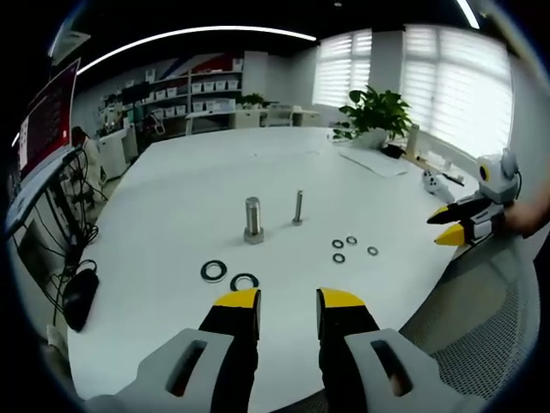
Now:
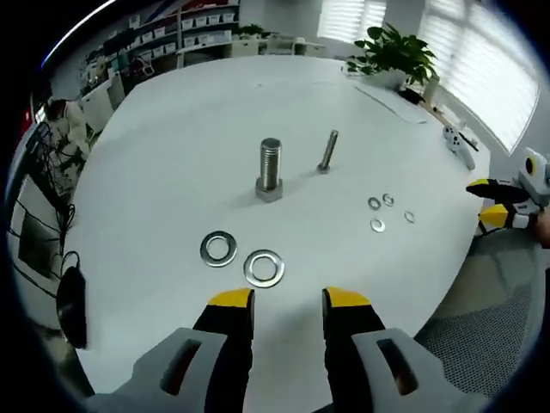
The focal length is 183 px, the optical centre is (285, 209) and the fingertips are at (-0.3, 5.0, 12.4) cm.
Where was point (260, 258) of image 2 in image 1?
[243, 279]
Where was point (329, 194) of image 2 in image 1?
[300, 239]
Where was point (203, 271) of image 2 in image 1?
[201, 285]
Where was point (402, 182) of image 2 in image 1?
[368, 224]
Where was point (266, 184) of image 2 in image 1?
[251, 231]
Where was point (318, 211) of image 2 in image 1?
[290, 250]
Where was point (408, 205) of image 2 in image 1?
[372, 242]
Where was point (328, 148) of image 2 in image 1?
[297, 204]
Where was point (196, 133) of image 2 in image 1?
[201, 194]
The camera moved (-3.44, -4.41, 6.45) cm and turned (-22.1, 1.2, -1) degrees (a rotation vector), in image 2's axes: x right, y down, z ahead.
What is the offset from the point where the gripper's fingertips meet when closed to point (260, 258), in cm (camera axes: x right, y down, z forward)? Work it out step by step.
In image 1: (243, 279)
Lens distortion: too large to triangulate
Estimated depth: about 16.1 cm
Right of the camera: about -2.2 cm
Down from the camera: about 4.5 cm
Offset = (right, down, depth) - fingertips = (-2.2, 4.5, 16.1) - (-0.3, 5.0, 12.4) = (-1.9, -0.5, 3.7) cm
Between the fingers? no
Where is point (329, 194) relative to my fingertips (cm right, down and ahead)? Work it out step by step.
In image 1: (300, 239)
Lens distortion: small
Without the rotation = (300, 239) rotated by (22.1, -1.2, 1) degrees = (296, 168)
Shift in x = 296 - 329 = -33 px
Pixels from centre = 296 - 285 = 11 px
Depth = (focal length * move right - pixels from centre * move ahead) / shift = (183 * (-3.44) - 11 * 6.45) / (-33) = (-629.52 - 70.95) / (-33) = -700.47 / (-33) = 21.2 cm
Right of the camera: about 5.3 cm
Down from the camera: about -1.7 cm
Offset = (right, down, depth) - fingertips = (5.3, -1.7, 21.2) - (-0.3, 5.0, 12.4) = (5.6, -6.7, 8.8) cm
Between the fingers? no
